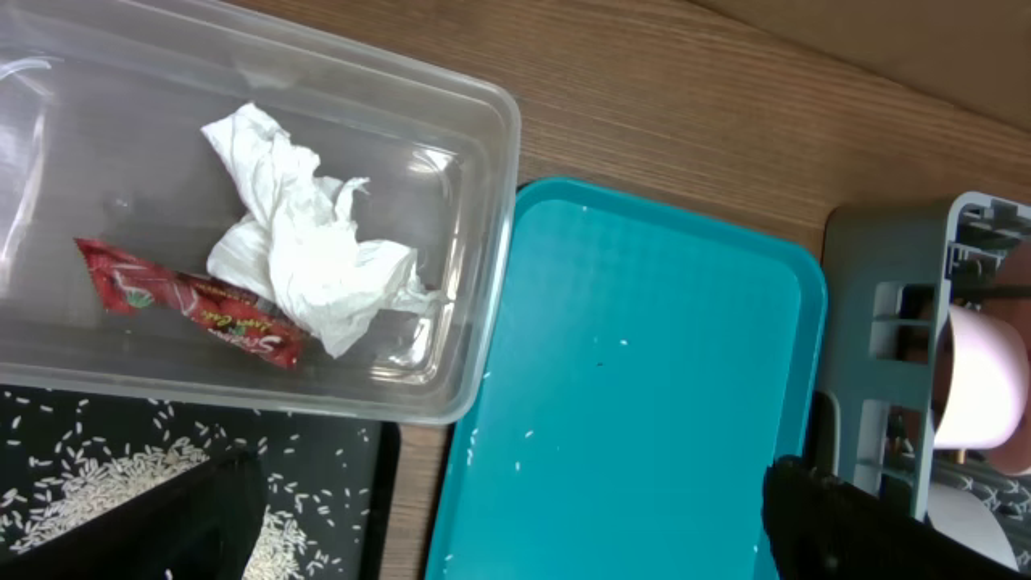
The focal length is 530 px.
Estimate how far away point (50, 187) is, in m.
0.309
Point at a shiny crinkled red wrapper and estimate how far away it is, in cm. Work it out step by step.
Position in the image: (178, 298)
Endpoints: (88, 270), (302, 342)
Apparent span = sqrt((302 - 88)**2 + (342 - 270)**2) = 226 px
Physical span ~ 13.0 cm
Distance from the camera = focal length * physical span / apparent span = 530 * 13.0 / 226 = 30.5 cm
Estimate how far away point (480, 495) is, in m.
0.383
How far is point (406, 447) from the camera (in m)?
0.370
